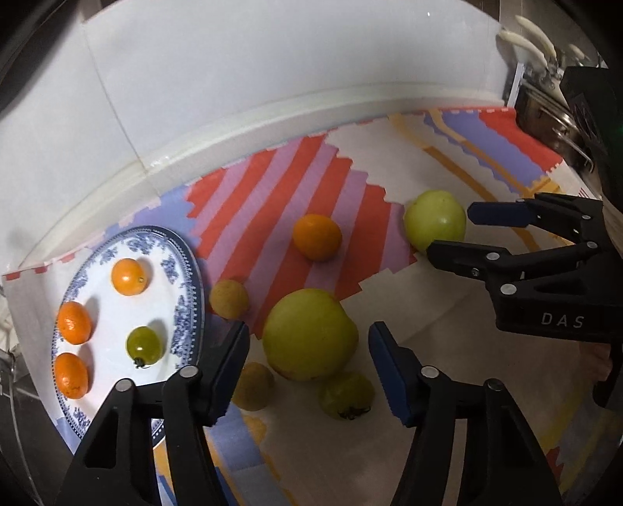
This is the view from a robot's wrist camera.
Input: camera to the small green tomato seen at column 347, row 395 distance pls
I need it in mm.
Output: About 103mm.
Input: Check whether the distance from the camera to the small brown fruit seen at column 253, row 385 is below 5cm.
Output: No
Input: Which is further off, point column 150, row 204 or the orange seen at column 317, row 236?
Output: My answer is point column 150, row 204.
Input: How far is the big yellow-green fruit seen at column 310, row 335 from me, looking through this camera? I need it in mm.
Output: About 105mm from the camera.
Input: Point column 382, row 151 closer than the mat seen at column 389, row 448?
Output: No
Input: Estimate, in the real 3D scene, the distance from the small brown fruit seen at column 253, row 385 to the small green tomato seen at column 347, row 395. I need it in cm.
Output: 4.9cm or so.
